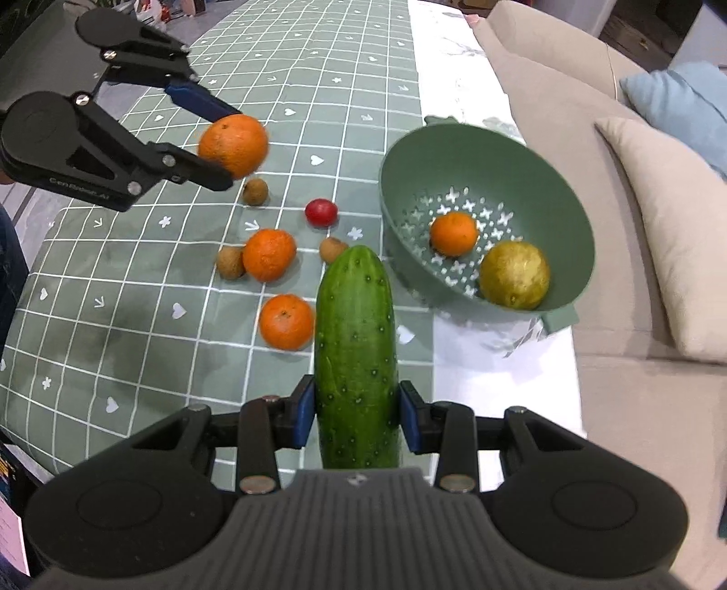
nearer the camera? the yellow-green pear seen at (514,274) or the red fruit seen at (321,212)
From the camera's viewpoint, the closer of the yellow-green pear seen at (514,274) and the red fruit seen at (321,212) is the yellow-green pear.
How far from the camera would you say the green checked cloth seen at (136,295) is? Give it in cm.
The distance from the camera to the green checked cloth seen at (136,295) is 27.3 centimetres.
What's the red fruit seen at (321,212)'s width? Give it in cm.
The breadth of the red fruit seen at (321,212) is about 3.1 centimetres.
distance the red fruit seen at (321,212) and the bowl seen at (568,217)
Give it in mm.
The red fruit seen at (321,212) and the bowl seen at (568,217) sit about 234 millimetres from each other.
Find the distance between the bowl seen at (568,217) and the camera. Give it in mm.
The estimated depth of the bowl seen at (568,217) from the camera is 270 millimetres.
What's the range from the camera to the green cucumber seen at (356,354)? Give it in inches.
The distance between the lens and the green cucumber seen at (356,354) is 4.9 inches.
